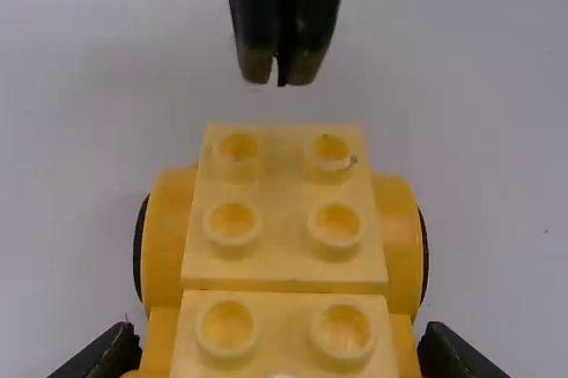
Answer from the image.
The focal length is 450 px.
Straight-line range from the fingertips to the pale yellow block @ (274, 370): 3.5 cm.
